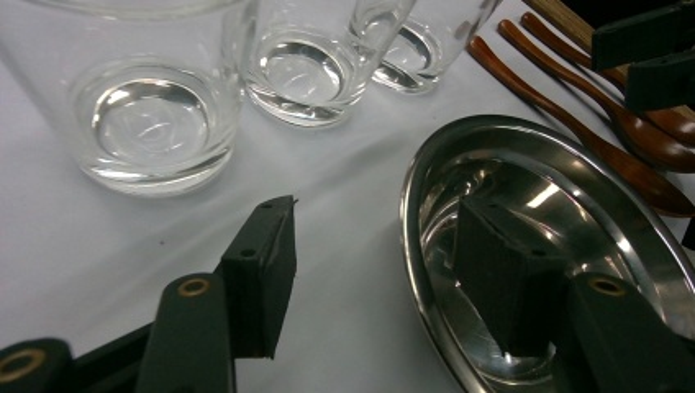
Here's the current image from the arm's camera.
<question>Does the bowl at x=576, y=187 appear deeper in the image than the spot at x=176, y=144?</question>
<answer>yes</answer>
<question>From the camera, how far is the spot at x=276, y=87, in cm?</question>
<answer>17.7 cm</answer>
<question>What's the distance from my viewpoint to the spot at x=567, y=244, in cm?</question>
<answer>17.4 cm</answer>
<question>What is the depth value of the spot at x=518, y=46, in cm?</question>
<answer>29.0 cm</answer>
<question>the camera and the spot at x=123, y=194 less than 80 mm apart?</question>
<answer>no</answer>
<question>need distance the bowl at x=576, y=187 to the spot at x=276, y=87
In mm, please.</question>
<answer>155 mm</answer>
